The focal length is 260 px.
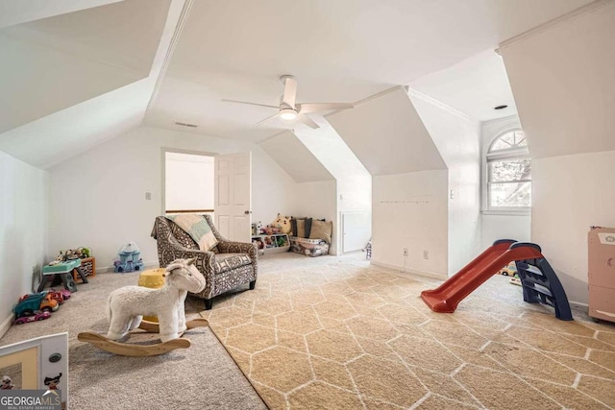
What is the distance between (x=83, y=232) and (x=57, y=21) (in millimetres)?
3371

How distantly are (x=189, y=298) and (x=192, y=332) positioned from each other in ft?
2.95

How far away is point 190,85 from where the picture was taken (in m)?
3.01

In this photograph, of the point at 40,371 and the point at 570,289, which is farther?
the point at 570,289

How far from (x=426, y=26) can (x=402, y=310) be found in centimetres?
247

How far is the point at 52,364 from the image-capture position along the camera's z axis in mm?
1074

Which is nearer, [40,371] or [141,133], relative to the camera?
[40,371]

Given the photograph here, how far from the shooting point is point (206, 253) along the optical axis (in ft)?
8.76

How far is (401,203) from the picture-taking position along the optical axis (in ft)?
13.8

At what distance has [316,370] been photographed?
66.0 inches

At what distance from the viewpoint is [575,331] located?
2.16m

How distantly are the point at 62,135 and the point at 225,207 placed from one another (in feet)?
7.68

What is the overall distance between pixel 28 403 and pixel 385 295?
2848 mm

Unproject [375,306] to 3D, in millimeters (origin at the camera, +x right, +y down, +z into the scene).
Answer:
(693, 1042, 2703)

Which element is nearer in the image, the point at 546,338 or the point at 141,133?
the point at 546,338

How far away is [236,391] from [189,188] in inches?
256

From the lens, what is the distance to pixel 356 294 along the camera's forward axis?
3.07 metres

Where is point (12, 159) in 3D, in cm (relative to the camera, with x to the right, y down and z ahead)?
(-269, -41, 241)

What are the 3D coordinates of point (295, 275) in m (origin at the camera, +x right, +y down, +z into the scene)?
(-0.18, 1.03, 3.88)

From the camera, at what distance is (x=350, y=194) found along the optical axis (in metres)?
5.55

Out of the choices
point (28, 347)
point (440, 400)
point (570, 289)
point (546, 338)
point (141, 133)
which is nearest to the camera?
point (28, 347)

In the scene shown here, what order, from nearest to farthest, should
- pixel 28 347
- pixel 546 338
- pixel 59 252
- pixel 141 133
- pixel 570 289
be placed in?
pixel 28 347, pixel 546 338, pixel 570 289, pixel 59 252, pixel 141 133

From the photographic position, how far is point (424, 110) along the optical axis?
330 cm
